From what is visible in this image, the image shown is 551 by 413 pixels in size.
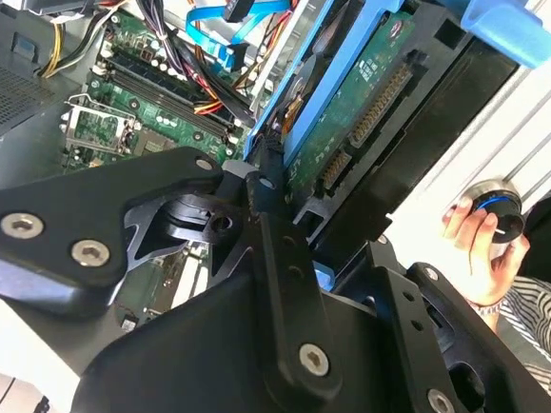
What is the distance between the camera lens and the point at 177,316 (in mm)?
67

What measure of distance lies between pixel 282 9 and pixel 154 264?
335 millimetres

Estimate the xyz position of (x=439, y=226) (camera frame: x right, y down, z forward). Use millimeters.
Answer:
(216, 26, 497)

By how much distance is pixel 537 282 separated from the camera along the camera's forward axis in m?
0.707

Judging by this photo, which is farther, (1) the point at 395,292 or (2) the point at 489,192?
(2) the point at 489,192

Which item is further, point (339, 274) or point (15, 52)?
point (15, 52)

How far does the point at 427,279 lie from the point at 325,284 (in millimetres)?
31

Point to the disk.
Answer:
(354, 112)

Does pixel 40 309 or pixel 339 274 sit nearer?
pixel 40 309

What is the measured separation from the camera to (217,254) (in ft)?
0.361

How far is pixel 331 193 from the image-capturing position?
119 mm

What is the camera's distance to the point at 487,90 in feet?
0.304

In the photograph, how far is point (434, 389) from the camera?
0.229ft

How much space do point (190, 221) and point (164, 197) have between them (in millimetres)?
14

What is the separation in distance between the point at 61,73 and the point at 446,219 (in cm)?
48.5

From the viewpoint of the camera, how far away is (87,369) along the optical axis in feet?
0.177

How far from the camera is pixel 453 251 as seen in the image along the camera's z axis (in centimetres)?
45.7

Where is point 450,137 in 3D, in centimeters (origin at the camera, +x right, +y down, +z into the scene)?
(4.7, -1.9, 10.0)
